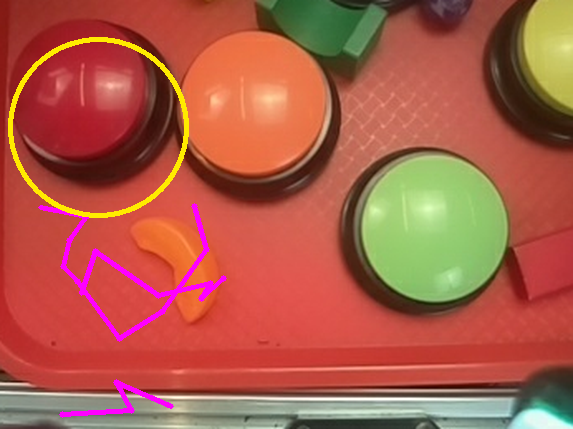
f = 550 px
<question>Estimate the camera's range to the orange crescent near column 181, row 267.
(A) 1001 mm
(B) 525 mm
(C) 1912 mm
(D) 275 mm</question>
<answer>D</answer>
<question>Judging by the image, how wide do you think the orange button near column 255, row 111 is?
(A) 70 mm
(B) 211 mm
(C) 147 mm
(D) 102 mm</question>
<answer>A</answer>
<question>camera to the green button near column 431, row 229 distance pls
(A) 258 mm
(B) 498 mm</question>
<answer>A</answer>
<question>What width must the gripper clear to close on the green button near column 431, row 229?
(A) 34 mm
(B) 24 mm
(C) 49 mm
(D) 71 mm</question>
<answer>D</answer>
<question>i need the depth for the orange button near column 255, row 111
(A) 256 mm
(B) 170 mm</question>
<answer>A</answer>
